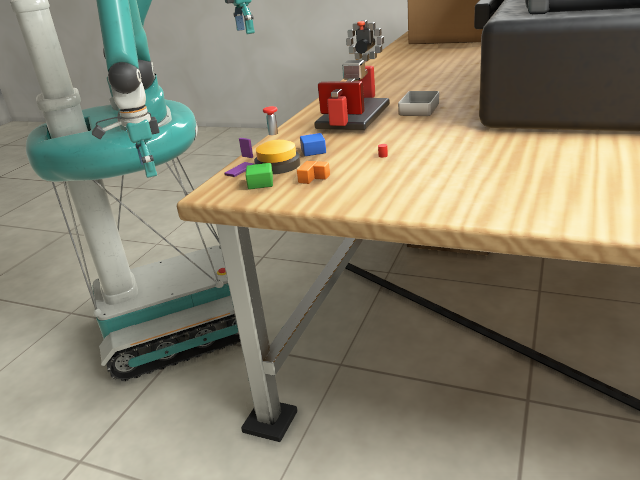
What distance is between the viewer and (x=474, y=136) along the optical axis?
1499mm

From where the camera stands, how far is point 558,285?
7.228 ft

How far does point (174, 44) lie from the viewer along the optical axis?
4.33 metres

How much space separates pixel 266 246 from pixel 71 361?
1.00m

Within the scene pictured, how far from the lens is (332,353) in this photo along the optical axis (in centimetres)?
198.2

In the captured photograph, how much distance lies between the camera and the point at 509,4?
1607mm

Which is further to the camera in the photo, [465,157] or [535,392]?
[535,392]

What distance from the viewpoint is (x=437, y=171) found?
1317 mm

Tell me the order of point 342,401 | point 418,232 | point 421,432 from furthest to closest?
point 342,401 → point 421,432 → point 418,232

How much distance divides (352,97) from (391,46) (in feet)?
4.08

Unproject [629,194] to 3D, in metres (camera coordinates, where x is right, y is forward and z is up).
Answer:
(0.612, 1.121, 0.090)

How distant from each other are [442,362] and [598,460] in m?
0.54

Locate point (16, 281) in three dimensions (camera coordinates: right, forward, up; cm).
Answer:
(-142.0, 265.3, -19.4)

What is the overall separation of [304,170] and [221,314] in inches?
33.60

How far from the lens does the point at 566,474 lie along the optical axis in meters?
1.47

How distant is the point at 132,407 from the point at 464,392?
41.90 inches

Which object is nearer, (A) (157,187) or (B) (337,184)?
(B) (337,184)

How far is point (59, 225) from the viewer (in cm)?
316.4

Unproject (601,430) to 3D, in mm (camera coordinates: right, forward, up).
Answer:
(786, 1582, -532)

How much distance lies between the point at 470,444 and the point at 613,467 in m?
0.36

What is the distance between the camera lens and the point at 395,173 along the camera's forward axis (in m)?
1.33

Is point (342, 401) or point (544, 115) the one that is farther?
point (342, 401)

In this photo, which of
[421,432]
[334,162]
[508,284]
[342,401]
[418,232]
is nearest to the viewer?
[418,232]
